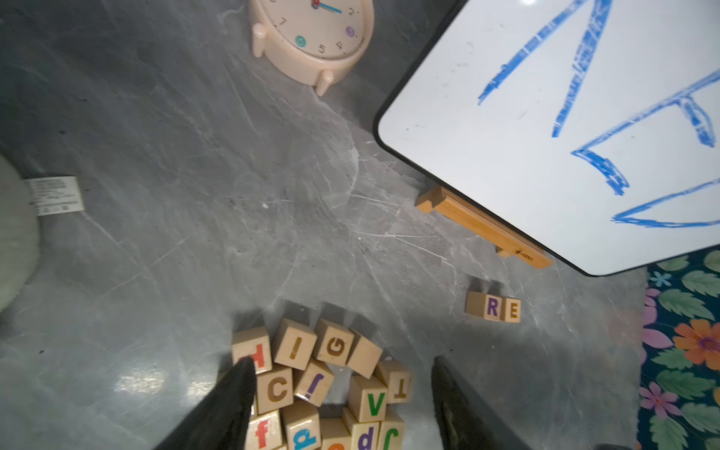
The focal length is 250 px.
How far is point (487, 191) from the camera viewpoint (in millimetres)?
269

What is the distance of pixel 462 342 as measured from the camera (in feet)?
1.11

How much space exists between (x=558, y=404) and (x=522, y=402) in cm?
9.3

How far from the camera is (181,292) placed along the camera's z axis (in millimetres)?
216

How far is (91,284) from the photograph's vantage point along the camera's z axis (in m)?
0.19

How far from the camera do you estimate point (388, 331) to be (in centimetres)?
29.3

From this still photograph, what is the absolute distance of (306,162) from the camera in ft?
0.87

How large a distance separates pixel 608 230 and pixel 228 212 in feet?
1.39

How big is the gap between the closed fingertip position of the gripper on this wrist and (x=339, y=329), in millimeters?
151

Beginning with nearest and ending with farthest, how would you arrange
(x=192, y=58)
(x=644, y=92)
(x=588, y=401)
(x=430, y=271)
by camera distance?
(x=644, y=92), (x=192, y=58), (x=430, y=271), (x=588, y=401)

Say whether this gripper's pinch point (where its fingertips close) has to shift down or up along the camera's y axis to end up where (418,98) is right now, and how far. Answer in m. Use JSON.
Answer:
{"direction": "up", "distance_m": 0.147}

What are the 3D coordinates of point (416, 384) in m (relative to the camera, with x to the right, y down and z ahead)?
(0.082, 0.179, 0.304)

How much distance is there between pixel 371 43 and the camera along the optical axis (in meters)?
0.30

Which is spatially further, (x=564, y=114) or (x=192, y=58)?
(x=192, y=58)

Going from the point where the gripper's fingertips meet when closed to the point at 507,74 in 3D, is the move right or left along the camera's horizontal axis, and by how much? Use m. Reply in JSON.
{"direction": "right", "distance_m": 0.115}

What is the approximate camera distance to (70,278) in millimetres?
189

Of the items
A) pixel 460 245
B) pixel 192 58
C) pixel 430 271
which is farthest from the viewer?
pixel 460 245

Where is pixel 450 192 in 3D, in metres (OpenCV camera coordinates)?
(0.111, -0.035, 0.275)

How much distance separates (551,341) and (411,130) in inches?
16.65

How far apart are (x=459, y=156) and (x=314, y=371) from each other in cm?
23.0

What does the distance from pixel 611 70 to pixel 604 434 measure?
0.61 meters

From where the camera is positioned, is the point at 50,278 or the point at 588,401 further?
the point at 588,401

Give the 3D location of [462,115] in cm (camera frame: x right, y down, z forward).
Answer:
(9.4, -8.6, 20.8)

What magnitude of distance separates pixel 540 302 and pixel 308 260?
39.2 centimetres

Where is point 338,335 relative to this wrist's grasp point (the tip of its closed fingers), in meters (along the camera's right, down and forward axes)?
(-0.009, 0.046, 0.143)

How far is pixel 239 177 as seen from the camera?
0.24 m

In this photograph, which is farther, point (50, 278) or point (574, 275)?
point (574, 275)
